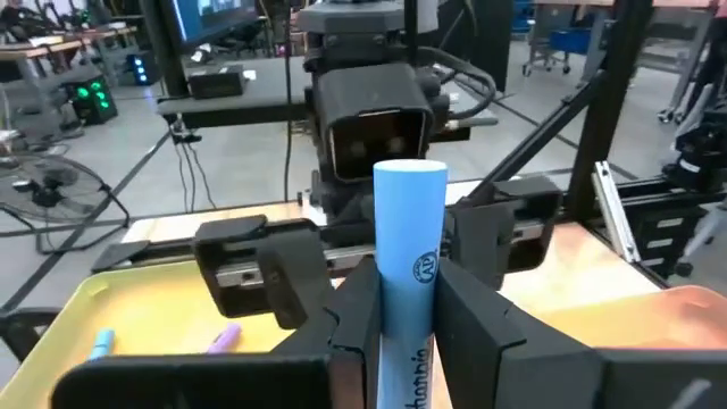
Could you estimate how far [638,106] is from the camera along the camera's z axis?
3.47 metres

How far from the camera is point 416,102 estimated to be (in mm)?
163

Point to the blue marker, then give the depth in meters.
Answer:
[409,267], 0.090 meters

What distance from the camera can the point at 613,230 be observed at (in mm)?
526

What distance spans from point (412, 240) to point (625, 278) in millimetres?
518

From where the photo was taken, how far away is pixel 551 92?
4.02 m

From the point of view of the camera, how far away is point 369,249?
0.19 m

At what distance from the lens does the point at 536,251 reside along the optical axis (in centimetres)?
20.4

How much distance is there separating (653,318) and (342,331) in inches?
17.56

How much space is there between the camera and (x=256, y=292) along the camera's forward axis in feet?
0.62

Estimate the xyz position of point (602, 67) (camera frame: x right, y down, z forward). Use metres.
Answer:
(0.312, -0.185, 0.480)

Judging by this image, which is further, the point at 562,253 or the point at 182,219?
the point at 182,219

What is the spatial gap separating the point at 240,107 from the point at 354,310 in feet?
2.73

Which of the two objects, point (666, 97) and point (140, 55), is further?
point (140, 55)

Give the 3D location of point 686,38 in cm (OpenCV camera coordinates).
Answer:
(295.4, -156.7, 336.1)

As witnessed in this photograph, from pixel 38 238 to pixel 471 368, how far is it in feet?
9.37

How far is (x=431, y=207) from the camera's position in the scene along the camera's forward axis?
8.7cm

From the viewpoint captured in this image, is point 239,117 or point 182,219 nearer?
point 182,219
